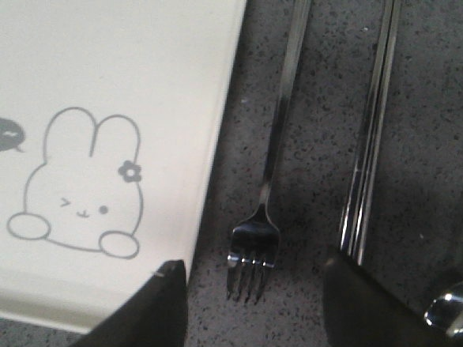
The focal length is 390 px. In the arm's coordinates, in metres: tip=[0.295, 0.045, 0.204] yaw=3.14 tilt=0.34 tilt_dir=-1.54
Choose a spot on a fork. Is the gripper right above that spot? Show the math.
Fork: at (255, 243)
Where the gripper would land: (260, 238)
Gap right in the picture ≈ -0.002 m
Gap up in the picture ≈ -0.003 m
Picture right, in the arm's axes = (cos(yaw), sin(yaw)) = (cos(3.14), sin(3.14)) = (-1.000, 0.002)
Picture up, in the arm's axes = (-sin(yaw), cos(yaw)) = (-0.002, -1.000)
Move = gap right * picture right + gap up * picture up = -0.002 * (-1.000, 0.002) + (-0.003) * (-0.002, -1.000) = (0.002, 0.003) m
New position = tip + move = (0.295, 0.045) + (0.002, 0.003) = (0.297, 0.048) m
Length of the move = sqrt(0.002^2 + 0.003^2) = 0.004 m
Lined up (within 0.02 m)? 0.004 < 0.02, so yes
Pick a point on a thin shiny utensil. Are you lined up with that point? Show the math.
Thin shiny utensil: at (353, 220)
Where the gripper would land: (260, 238)
Gap right in the picture ≈ 0.050 m
Gap up in the picture ≈ 0.007 m
Picture right, in the arm's axes = (cos(yaw), sin(yaw)) = (cos(3.14), sin(3.14)) = (-1.000, 0.002)
Picture up, in the arm's axes = (-sin(yaw), cos(yaw)) = (-0.002, -1.000)
Move = gap right * picture right + gap up * picture up = 0.050 * (-1.000, 0.002) + 0.007 * (-0.002, -1.000) = (-0.050, -0.007) m
New position = tip + move = (0.295, 0.045) + (-0.050, -0.007) = (0.245, 0.038) m
Length of the move = sqrt((-0.050)^2 + (-0.007)^2) = 0.050 m
Lined up (within 0.02 m)? 0.050 >= 0.02, so no
